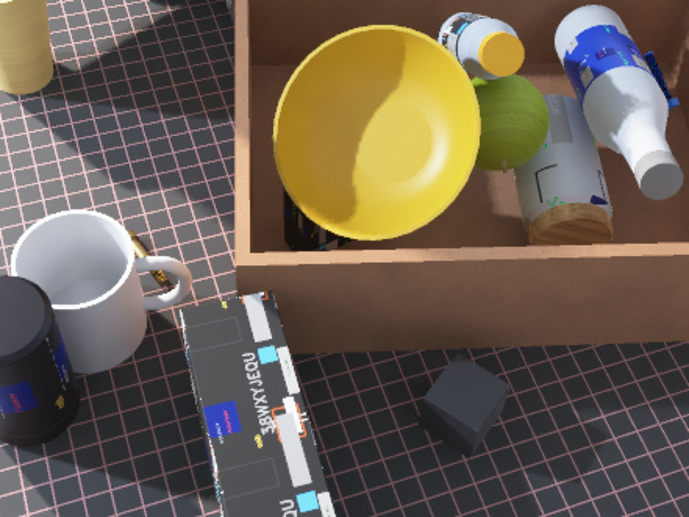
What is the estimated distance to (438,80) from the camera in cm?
79.8

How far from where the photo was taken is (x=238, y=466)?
67.5cm

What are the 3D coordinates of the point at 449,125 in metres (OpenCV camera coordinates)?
(0.076, -0.096, 0.802)

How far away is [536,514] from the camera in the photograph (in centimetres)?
76.7

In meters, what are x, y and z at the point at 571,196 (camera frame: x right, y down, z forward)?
(0.171, -0.047, 0.833)

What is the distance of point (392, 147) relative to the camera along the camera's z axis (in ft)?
2.688

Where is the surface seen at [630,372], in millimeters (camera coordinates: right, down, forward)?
(214, 86, 832)

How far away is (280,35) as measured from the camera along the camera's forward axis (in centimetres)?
95.7

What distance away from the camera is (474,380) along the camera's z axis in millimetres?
773

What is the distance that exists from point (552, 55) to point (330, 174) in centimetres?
28.7

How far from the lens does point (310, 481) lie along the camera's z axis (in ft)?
2.202

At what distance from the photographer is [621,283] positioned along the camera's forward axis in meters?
0.773

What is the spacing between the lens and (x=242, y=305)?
2.421ft
